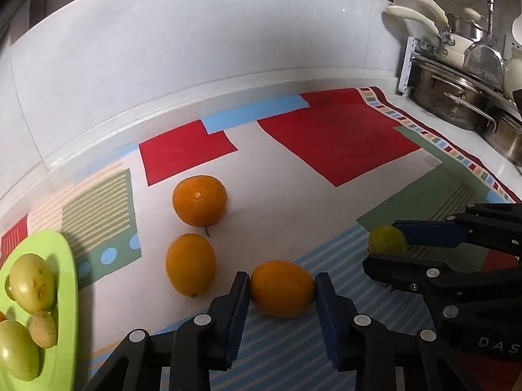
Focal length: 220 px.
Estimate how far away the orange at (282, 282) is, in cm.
11.4
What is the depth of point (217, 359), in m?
0.06
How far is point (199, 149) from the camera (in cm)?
22.9
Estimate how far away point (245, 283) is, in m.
0.11
